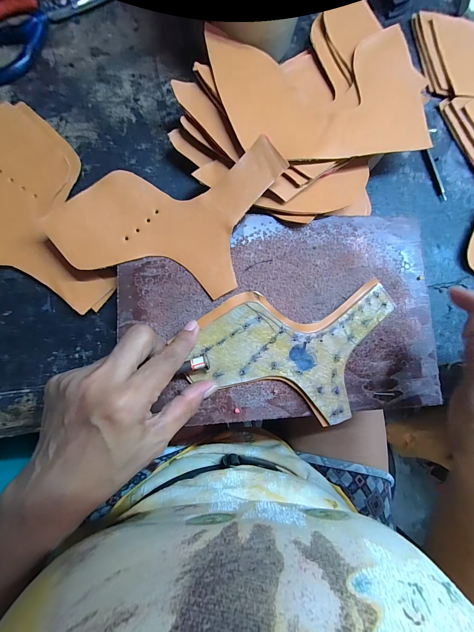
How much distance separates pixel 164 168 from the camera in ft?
0.895

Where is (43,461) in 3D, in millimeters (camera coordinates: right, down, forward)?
(-114, 86, 165)

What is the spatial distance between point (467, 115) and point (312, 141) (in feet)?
0.700

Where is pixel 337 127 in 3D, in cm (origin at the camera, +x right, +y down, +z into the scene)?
(9.2, -17.2, 25.7)

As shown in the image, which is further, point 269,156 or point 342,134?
point 342,134

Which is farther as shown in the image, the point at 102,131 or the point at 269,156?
the point at 102,131

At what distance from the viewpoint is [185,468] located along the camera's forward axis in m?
0.294

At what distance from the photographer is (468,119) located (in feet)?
1.021

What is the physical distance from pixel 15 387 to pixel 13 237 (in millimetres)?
126

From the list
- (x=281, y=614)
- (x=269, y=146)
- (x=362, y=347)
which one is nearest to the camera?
(x=281, y=614)

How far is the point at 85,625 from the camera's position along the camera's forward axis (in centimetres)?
11.7

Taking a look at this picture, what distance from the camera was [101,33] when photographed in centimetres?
28.3

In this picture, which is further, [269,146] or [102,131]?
[102,131]

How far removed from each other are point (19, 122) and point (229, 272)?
9.12 inches

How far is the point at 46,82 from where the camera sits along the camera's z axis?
0.267m

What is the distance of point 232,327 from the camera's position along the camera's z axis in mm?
231

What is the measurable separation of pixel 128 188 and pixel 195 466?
0.903 feet

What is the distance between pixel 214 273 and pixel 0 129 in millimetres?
228

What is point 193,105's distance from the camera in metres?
0.244

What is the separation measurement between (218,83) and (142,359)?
9.43 inches

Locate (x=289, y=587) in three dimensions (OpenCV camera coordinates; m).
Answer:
(0.024, 0.125, 0.128)

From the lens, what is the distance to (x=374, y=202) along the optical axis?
0.975ft

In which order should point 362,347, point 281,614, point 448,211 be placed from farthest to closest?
point 448,211
point 362,347
point 281,614
